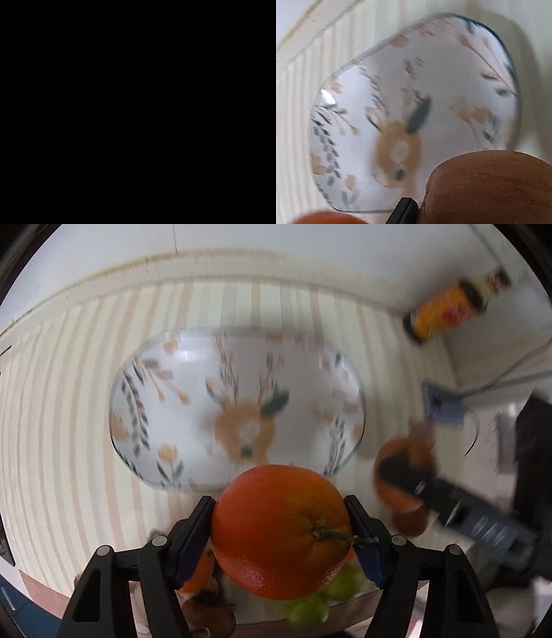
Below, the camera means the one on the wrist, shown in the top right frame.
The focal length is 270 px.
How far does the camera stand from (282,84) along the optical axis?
1.700ft

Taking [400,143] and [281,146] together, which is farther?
[281,146]

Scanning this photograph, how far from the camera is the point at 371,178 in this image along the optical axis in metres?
0.282

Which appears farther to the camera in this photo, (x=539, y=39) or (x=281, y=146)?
(x=281, y=146)

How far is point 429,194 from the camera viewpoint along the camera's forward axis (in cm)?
9.8

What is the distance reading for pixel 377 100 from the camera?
11.39 inches

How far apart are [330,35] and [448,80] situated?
25.7cm

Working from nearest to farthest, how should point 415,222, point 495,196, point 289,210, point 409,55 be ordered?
point 495,196
point 415,222
point 409,55
point 289,210

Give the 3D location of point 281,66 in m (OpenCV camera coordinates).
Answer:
(-0.280, -0.094, 0.498)

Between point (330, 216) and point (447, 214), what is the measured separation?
106mm

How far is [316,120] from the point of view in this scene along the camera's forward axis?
0.343 metres

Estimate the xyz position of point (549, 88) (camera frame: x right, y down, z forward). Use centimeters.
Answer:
(9.9, -1.9, 17.9)

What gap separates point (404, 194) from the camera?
237 mm

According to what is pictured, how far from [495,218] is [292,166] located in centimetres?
44.7

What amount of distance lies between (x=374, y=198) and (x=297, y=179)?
0.239 metres

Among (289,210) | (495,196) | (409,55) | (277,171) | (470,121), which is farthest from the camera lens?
(277,171)

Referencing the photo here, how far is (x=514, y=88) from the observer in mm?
168

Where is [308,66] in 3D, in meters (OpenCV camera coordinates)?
(-0.189, -0.078, 0.438)

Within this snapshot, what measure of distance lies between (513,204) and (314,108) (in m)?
0.314

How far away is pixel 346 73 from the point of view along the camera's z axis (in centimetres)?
30.6

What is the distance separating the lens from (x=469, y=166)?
0.092m

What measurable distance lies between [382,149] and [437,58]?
0.107 m
